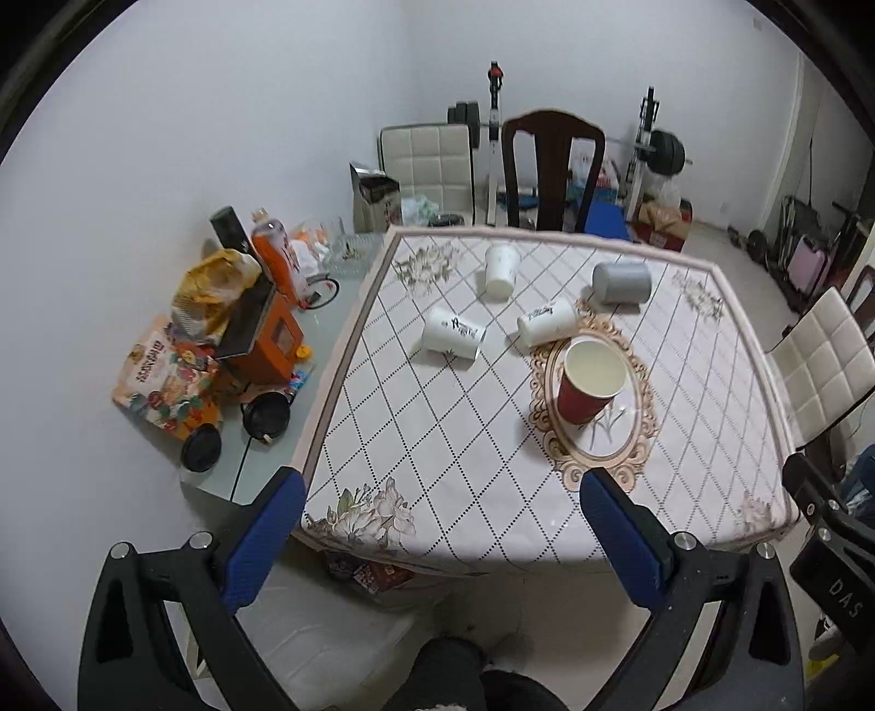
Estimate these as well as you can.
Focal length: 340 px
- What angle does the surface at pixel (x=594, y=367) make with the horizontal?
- 5 degrees
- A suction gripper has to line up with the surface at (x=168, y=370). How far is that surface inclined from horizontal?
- 55 degrees
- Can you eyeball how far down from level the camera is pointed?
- 52 degrees
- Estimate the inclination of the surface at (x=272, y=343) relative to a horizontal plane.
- 90 degrees
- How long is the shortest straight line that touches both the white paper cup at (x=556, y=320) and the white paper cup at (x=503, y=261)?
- 3 in
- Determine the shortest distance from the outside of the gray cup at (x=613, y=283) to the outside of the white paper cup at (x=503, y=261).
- 6 in
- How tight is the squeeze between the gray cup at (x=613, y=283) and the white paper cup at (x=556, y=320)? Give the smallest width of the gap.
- 4 in
